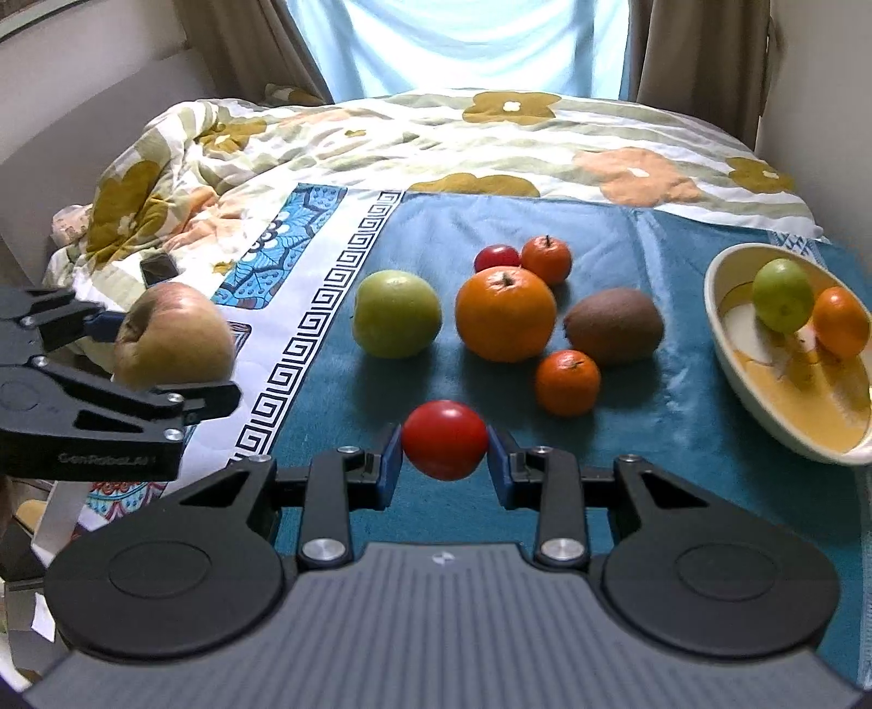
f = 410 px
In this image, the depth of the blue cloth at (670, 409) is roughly 21.2 centimeters.
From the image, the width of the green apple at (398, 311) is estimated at 5.3 centimeters.
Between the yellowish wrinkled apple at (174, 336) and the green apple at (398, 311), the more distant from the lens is the green apple.
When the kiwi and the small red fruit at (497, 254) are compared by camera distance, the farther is the small red fruit.
